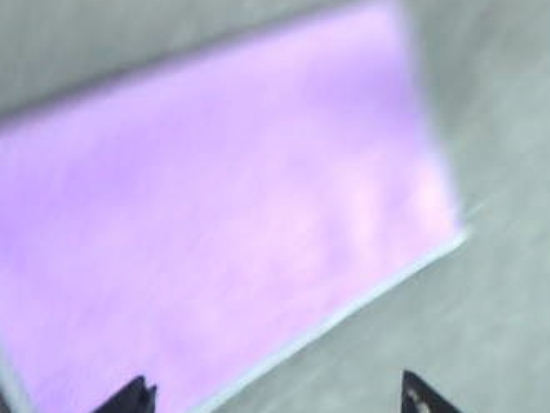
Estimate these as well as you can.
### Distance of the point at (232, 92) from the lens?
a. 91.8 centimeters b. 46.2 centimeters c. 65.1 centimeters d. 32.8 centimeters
d.

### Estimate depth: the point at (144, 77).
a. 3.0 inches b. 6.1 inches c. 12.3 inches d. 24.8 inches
c.

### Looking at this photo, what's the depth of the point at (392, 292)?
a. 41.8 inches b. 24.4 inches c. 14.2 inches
c.

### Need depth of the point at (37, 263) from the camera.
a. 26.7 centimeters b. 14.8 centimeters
a.

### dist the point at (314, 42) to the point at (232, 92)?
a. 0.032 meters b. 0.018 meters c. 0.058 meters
c.

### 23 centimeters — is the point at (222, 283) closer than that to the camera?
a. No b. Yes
a.

